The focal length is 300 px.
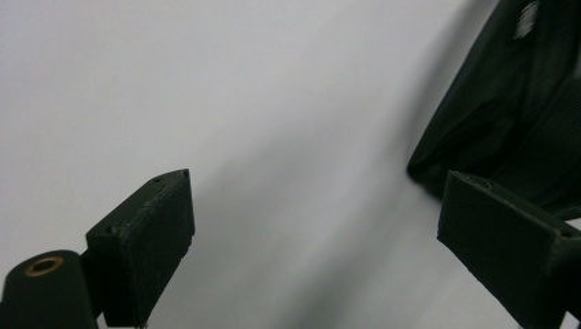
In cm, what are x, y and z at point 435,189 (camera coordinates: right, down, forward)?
(7.5, 1.3, 15.3)

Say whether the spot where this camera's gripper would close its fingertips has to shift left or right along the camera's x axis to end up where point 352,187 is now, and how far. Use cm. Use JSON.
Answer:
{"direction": "right", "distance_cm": 2.3}

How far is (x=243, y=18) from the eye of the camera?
0.673 feet

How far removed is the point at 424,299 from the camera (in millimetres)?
132

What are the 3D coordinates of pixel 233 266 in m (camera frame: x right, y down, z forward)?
(-0.026, 0.047, 0.137)

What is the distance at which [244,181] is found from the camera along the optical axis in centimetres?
15.4

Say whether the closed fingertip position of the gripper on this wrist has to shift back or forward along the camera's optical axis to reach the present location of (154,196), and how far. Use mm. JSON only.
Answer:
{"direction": "back", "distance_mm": 37}

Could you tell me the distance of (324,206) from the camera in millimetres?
149

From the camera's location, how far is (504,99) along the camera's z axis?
0.358 ft

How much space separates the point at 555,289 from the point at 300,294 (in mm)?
93

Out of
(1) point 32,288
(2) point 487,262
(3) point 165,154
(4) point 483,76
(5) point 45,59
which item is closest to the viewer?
(1) point 32,288

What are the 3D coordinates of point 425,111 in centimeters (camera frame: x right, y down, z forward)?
(7.9, -3.1, 17.4)

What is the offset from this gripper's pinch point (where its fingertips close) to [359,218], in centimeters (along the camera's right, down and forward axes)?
(2.4, 1.9, 3.3)

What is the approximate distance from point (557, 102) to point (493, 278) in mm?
67

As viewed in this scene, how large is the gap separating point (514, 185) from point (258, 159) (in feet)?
0.373

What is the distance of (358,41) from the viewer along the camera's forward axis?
19.7cm

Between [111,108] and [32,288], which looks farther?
[111,108]

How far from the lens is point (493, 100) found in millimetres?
111

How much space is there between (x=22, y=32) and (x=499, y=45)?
274mm

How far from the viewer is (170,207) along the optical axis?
0.081 meters

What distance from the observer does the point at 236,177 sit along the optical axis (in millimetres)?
155

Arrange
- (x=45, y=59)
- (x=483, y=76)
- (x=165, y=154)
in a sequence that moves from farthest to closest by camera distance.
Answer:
(x=45, y=59), (x=165, y=154), (x=483, y=76)

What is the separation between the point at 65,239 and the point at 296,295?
0.370 ft

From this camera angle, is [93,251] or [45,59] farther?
[45,59]

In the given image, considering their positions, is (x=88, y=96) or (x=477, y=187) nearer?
(x=477, y=187)

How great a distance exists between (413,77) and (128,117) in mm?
172

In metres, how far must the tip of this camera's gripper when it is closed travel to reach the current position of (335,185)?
0.043
